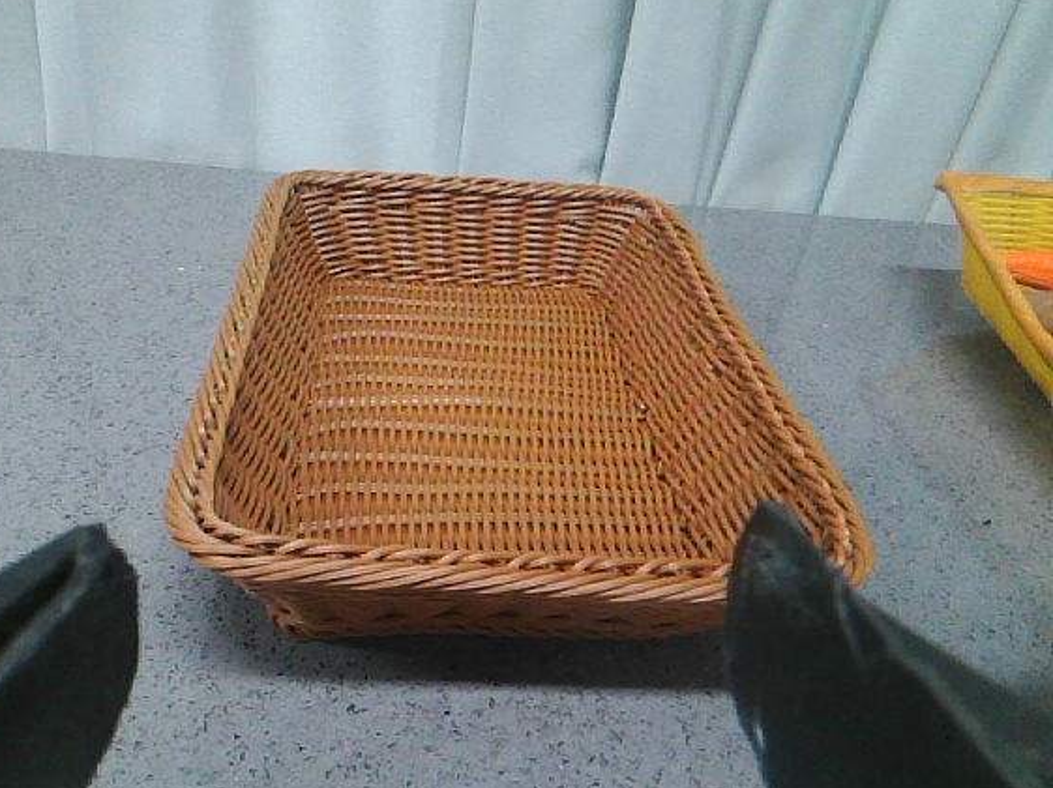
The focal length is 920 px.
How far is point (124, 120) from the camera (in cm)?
69.8
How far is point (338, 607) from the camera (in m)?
0.314
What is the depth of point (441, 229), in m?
0.563
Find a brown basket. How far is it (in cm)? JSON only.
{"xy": [493, 410], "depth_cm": 45.9}
